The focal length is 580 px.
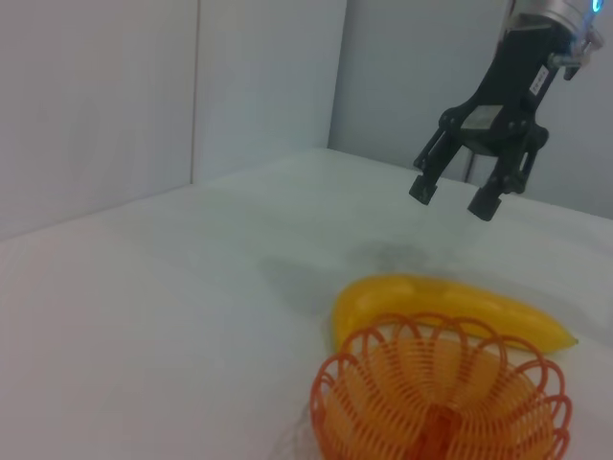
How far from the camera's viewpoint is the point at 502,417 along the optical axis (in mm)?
345

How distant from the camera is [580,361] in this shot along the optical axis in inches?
18.58

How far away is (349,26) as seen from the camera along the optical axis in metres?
1.00

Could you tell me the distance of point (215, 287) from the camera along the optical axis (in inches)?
20.35

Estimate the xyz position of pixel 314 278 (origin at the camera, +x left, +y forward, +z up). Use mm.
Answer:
(-14, 556, -44)

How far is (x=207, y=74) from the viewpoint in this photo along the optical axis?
720 mm

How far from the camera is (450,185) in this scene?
0.91 m

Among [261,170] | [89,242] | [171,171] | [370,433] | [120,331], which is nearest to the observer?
[370,433]

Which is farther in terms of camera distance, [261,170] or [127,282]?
[261,170]

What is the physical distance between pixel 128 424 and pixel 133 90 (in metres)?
0.39

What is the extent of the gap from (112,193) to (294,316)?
0.926ft

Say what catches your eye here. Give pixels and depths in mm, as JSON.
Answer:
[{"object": "banana", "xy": [440, 301], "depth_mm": 475}, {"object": "basket", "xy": [440, 397], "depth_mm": 359}]

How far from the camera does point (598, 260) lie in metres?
0.69

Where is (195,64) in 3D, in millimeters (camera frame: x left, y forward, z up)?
(124, 697, 200)

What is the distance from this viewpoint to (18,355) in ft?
1.30

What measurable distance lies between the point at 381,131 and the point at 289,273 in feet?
1.76

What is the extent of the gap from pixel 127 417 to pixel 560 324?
13.44 inches

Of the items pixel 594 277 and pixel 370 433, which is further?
pixel 594 277
